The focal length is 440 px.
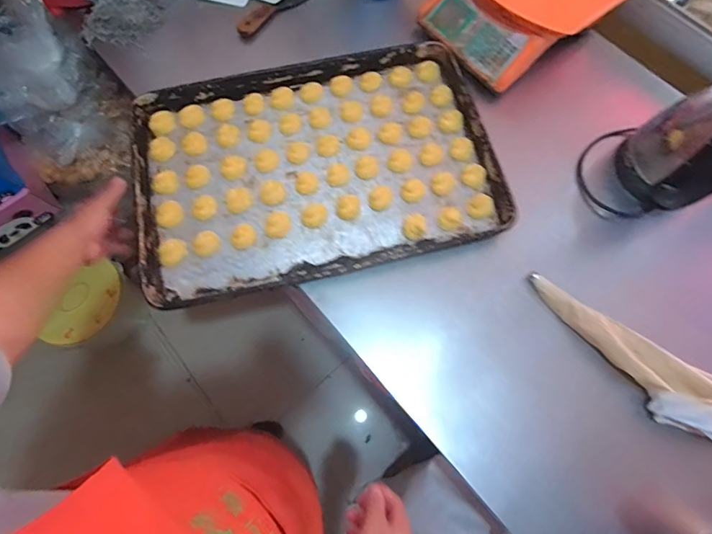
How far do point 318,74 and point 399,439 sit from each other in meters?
1.05

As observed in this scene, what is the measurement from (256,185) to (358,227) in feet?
0.60

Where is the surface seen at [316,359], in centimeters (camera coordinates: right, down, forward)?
(-13.3, 30.3, 148.2)

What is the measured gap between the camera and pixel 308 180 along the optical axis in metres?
0.73

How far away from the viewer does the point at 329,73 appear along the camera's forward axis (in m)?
0.79

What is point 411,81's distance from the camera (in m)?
0.80

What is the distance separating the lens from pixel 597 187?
0.76 metres

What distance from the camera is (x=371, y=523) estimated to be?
51.5 centimetres

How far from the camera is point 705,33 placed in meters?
0.79

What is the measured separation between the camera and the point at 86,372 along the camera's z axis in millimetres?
1414

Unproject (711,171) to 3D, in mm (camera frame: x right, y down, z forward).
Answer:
(494, -134, 605)

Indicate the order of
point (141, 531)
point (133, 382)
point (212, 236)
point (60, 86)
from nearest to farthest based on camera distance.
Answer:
1. point (141, 531)
2. point (212, 236)
3. point (60, 86)
4. point (133, 382)

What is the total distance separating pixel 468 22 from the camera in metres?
0.79

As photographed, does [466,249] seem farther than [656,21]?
No

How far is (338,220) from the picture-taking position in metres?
0.72

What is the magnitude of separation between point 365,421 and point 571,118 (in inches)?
40.84

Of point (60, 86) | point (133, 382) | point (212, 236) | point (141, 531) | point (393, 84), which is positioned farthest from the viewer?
point (133, 382)

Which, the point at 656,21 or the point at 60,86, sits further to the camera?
the point at 60,86

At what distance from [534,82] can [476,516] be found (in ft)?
2.73

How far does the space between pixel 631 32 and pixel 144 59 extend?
3.228 feet

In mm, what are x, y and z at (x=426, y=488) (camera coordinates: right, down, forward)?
(145, 451, 941)

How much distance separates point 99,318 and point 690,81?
1534 millimetres

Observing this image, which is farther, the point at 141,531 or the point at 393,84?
the point at 393,84
